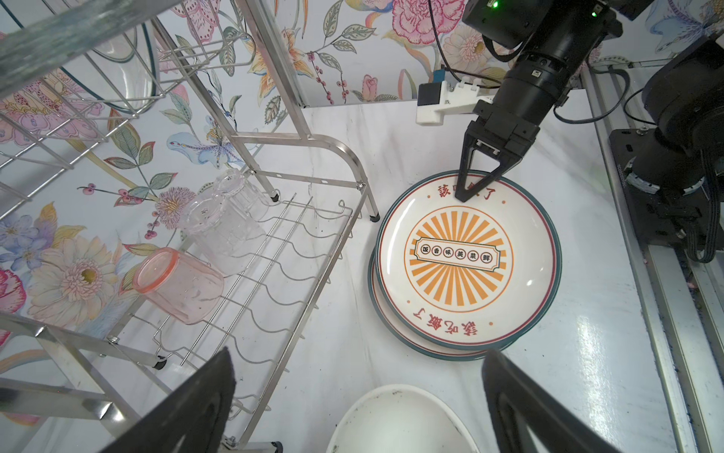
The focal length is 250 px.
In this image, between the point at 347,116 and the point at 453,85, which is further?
the point at 347,116

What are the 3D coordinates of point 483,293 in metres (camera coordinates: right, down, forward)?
(0.144, 0.079, 0.291)

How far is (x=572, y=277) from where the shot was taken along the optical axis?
0.992ft

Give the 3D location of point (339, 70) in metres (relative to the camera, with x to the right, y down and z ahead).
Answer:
(-0.054, -0.396, 0.719)

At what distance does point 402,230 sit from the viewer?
0.350 m

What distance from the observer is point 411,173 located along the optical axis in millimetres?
474

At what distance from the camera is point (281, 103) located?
2.629 feet

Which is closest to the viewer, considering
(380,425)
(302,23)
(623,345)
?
(380,425)

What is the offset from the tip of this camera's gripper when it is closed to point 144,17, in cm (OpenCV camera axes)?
(-10.2, -14.2, 2.8)

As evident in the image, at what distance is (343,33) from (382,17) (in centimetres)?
10.9

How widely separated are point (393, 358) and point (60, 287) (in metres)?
0.535

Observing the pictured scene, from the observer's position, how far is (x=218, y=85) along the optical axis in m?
0.618

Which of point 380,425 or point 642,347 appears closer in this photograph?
point 380,425

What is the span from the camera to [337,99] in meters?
0.793

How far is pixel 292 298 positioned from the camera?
38.4 cm

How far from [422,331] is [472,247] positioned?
11.5 centimetres

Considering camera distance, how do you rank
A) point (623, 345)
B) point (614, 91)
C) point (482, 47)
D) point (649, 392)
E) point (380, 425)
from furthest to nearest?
point (482, 47)
point (614, 91)
point (623, 345)
point (649, 392)
point (380, 425)

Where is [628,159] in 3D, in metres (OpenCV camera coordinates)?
(0.391, -0.081, 0.368)

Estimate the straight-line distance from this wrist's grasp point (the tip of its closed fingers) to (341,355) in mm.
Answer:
248

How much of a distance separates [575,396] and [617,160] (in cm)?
32.4

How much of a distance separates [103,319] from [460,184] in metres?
0.639

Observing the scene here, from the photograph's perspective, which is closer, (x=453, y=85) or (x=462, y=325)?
(x=462, y=325)

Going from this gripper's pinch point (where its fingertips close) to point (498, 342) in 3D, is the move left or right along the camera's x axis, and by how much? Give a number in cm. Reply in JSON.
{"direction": "right", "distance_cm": 14.4}

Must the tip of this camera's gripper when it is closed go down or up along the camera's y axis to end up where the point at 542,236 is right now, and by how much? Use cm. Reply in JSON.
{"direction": "up", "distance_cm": 3.4}

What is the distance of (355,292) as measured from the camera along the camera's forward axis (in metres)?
0.363

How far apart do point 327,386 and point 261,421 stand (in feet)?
0.278

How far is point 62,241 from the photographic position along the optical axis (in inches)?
16.09
